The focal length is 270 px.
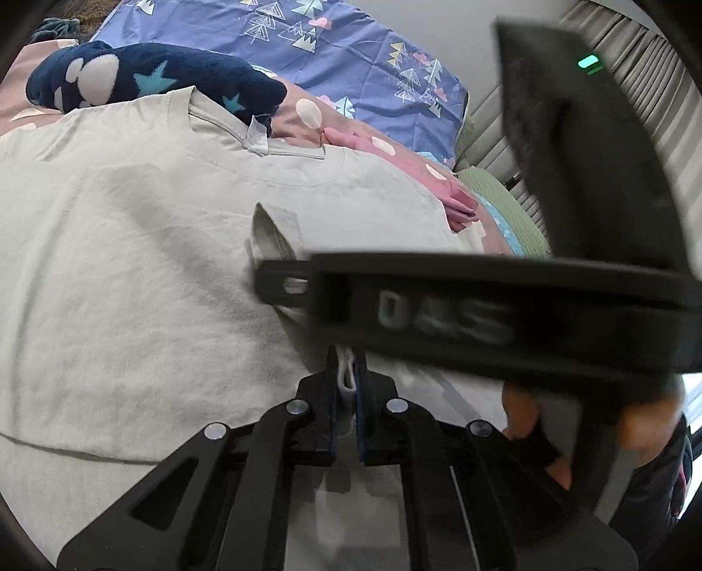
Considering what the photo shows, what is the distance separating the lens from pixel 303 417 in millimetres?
69

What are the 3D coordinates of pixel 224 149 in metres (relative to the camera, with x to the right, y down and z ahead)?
(-0.097, -0.107, 0.178)

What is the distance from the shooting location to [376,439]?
65 mm

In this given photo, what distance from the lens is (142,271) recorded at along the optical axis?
9.1 centimetres

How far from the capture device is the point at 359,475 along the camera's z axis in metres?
0.090

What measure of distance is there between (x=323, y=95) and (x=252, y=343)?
88.4 cm

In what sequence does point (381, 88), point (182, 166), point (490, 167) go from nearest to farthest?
point (182, 166), point (381, 88), point (490, 167)

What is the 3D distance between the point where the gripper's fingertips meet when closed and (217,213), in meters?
0.104

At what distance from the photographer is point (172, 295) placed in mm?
95

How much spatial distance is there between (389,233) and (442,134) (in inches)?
40.08

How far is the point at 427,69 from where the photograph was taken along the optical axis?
81.8 cm

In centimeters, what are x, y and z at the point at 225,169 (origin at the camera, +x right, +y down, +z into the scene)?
(-8.4, -8.0, 16.1)

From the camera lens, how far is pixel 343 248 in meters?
0.174

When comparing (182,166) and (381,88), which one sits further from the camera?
(381,88)

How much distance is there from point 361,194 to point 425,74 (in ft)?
3.377

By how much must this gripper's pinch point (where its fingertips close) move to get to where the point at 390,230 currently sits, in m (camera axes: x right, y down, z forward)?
(0.035, -0.080, 0.090)

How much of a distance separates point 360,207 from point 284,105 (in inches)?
13.33

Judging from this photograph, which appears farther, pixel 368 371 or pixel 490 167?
pixel 490 167

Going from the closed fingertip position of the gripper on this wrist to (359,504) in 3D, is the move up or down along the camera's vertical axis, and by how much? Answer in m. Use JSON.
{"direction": "down", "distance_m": 0.052}

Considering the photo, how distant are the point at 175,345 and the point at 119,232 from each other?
0.210 ft

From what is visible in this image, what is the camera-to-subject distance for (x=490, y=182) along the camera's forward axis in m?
1.034

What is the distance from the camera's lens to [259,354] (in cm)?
10.4

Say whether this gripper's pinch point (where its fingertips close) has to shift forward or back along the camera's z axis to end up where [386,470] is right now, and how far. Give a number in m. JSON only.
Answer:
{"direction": "back", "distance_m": 0.034}

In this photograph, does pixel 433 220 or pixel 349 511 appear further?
pixel 433 220

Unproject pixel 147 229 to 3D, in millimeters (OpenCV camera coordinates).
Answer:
(-97, -27, 102)

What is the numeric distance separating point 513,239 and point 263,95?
87.7cm

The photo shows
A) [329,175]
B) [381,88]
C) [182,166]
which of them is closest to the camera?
[182,166]
